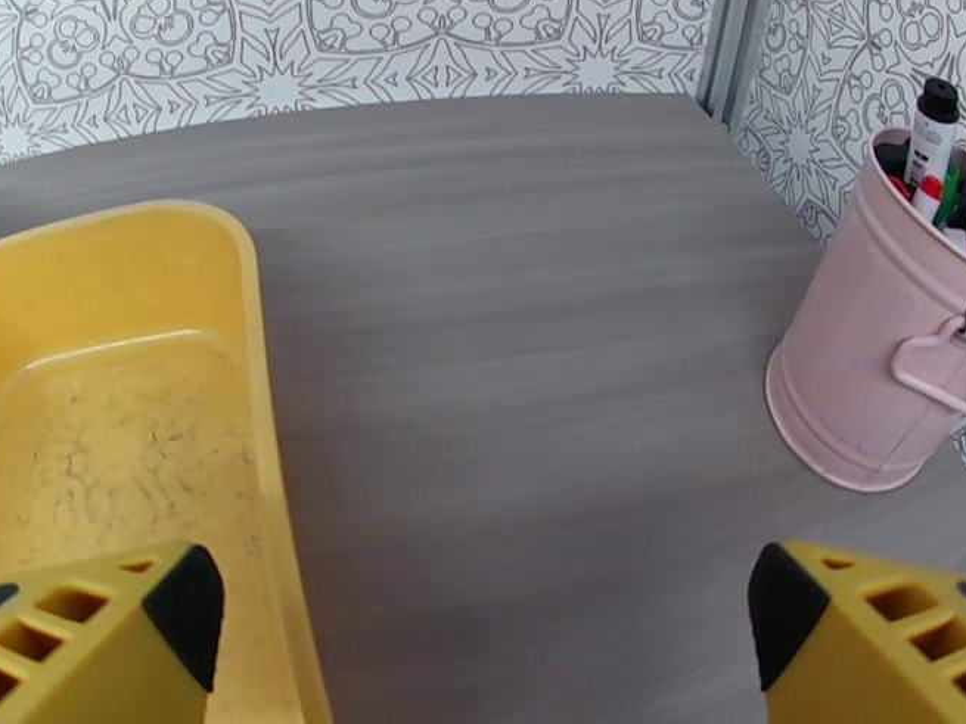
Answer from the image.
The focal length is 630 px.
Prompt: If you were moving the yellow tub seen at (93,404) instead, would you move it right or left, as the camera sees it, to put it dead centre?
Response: Right.

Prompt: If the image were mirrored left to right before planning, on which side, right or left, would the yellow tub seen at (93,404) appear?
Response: Right.

